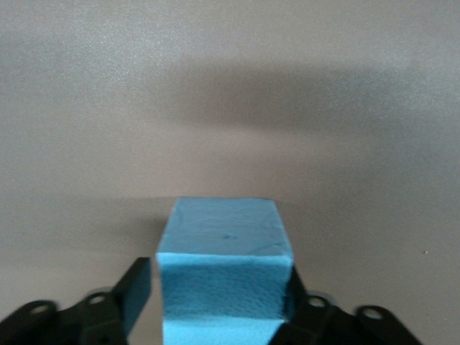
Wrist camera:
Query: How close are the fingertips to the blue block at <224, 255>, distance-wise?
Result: 5.7 cm, roughly.
